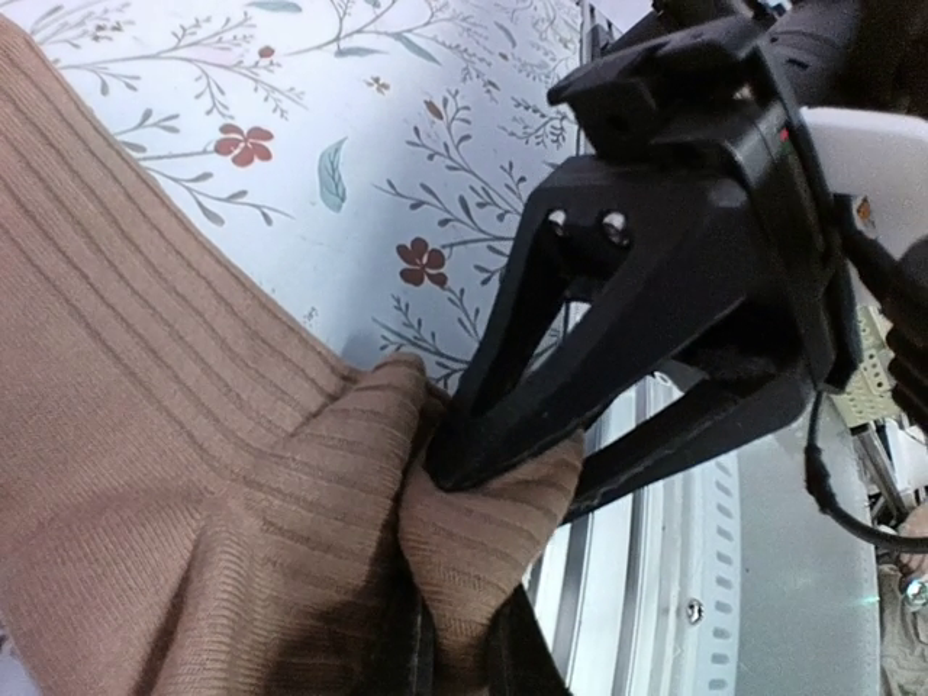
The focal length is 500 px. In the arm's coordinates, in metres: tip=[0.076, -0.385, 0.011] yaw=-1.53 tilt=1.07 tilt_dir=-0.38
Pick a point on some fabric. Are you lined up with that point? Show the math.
Fabric: pixel (208, 503)
Going straight down, the gripper lands at: (426, 589)
Offset right in the picture: about -0.051 m
Offset up in the picture: about 0.013 m
Picture right, in the arm's axes = (cos(yaw), sin(yaw)) = (cos(-1.53), sin(-1.53)) = (0.041, -0.999)
Picture up, in the arm's axes = (-sin(yaw), cos(yaw)) = (0.999, 0.041)
Move = offset right * picture right + offset up * picture up = -0.051 * (0.041, -0.999) + 0.013 * (0.999, 0.041) = (0.011, 0.051) m
Target = tip + move = (0.076, -0.385) + (0.011, 0.051) = (0.087, -0.334) m
Distance to move = sqrt(0.011^2 + 0.051^2) = 0.052 m
Lined up (within 0.02 m)? 0.052 >= 0.02, so no
